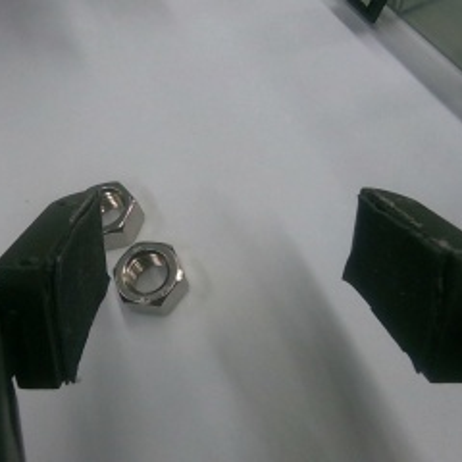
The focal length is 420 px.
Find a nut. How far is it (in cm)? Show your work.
Position in the image: (151, 276)
Edges: (151, 243), (151, 312)
Size in pixels = 312 - 243 = 69 px
Real size ≈ 2.2 cm
Depth = focal length · real size / size in pixels = 420 · 2.2 / 69 = 13.4 cm
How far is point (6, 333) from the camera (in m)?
0.072
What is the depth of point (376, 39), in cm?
17.6
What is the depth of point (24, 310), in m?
0.071
